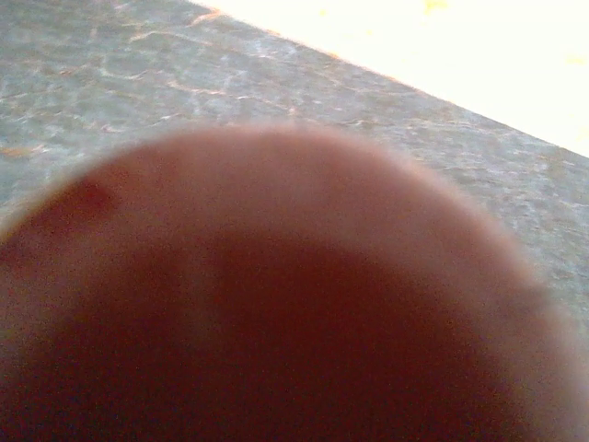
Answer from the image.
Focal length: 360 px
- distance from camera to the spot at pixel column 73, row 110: 28.4cm
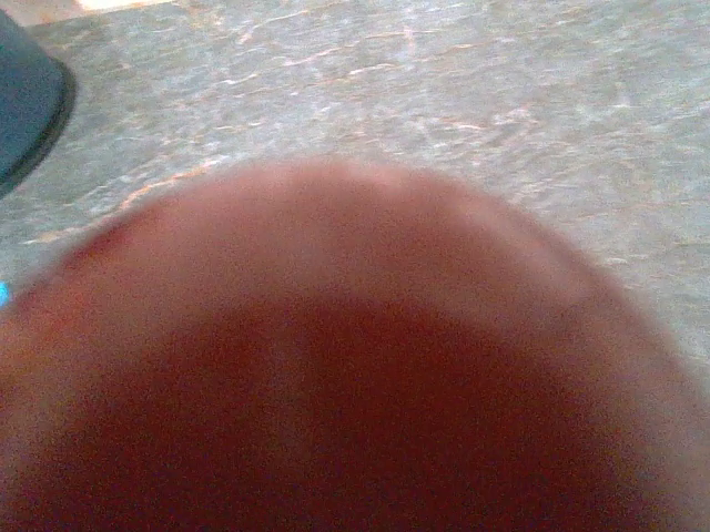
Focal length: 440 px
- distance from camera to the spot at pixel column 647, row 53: 30.4cm
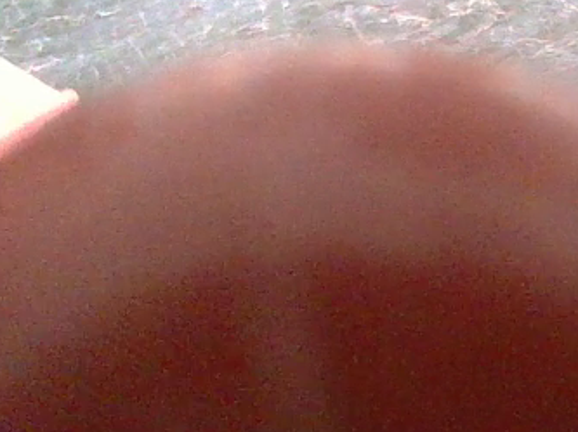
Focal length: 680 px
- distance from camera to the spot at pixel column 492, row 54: 32.2cm
